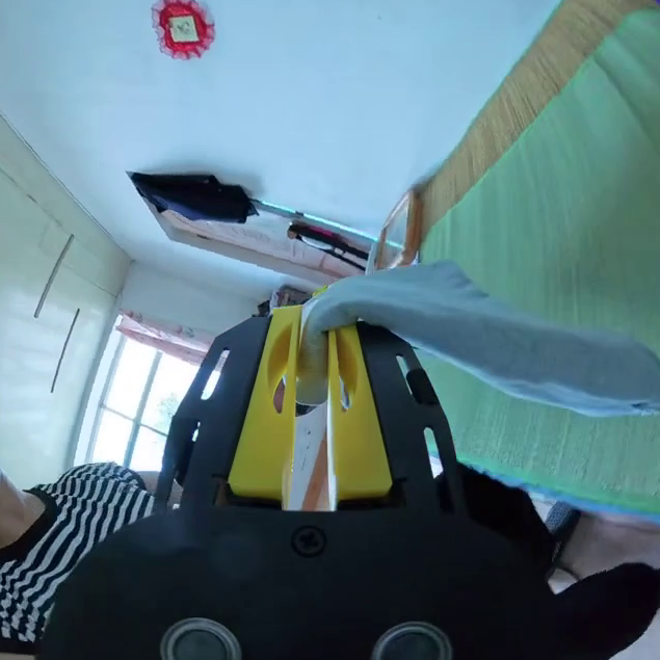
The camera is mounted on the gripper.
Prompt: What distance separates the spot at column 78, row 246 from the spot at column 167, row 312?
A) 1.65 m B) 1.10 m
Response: A

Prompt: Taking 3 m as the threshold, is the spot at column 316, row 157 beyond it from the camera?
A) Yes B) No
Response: B

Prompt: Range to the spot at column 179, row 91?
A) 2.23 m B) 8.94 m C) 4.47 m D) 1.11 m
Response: D

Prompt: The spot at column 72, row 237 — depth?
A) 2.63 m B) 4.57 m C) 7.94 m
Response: A

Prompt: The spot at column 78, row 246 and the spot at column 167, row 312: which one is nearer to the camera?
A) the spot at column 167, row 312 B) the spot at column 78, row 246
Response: B

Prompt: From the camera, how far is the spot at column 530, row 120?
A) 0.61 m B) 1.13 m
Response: A

